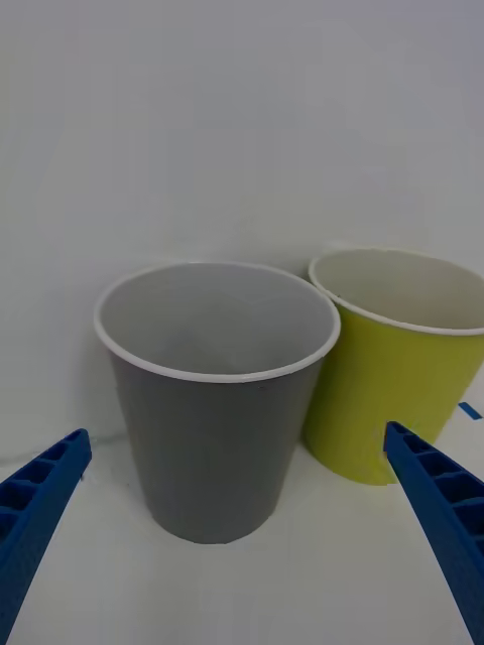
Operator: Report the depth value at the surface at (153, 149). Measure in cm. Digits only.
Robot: 36.4
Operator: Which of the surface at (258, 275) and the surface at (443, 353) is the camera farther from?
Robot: surface at (258, 275)
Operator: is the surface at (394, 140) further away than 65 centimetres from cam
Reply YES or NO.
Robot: NO.
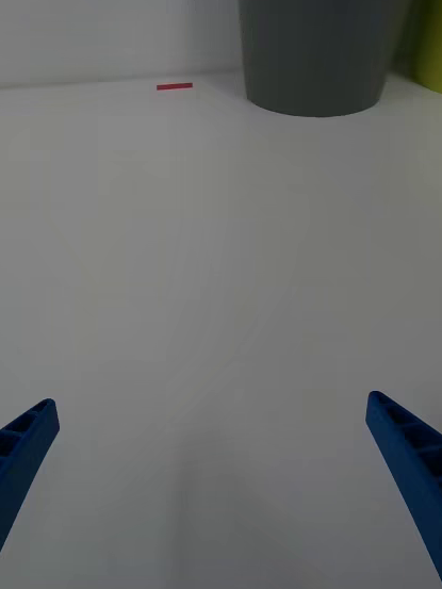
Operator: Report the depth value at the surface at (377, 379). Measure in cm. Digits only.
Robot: 20.4
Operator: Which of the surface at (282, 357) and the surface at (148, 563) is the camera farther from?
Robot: surface at (282, 357)
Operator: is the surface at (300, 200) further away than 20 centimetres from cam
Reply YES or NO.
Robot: YES.
